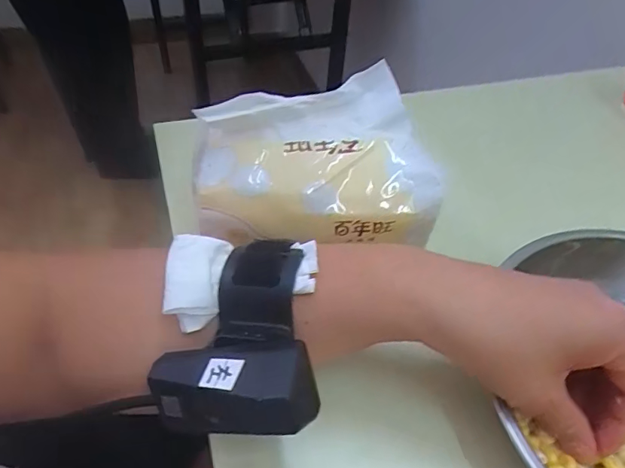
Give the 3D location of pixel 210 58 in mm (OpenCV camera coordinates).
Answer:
(-209, -360, 955)

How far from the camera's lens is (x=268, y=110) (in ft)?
0.90

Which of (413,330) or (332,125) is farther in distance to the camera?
(332,125)

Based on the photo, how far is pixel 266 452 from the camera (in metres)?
0.23

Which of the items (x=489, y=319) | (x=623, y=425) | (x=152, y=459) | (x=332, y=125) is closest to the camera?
(x=489, y=319)

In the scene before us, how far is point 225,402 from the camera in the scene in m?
0.18

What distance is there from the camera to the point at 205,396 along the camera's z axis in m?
0.19

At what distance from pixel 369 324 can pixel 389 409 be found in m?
0.07

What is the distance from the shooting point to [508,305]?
0.668 feet

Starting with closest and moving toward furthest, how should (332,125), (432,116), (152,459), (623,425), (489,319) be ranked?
(489,319) → (623,425) → (332,125) → (152,459) → (432,116)

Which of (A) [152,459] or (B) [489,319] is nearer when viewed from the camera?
(B) [489,319]

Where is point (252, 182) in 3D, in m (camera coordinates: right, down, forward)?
(-0.033, -0.028, 0.254)

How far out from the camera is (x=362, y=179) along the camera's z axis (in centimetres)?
26.7

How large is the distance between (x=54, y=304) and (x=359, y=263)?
152 millimetres

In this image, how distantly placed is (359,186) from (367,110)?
0.06m

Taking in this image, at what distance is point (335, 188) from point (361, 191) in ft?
0.05

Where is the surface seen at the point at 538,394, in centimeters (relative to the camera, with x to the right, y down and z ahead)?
(10.0, 7.1, 20.6)

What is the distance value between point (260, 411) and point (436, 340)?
8.4 centimetres

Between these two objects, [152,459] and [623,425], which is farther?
[152,459]

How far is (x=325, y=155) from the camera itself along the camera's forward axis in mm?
267

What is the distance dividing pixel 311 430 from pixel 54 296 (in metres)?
0.14

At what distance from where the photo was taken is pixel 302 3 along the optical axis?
1077 mm

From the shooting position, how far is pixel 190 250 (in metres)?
0.22
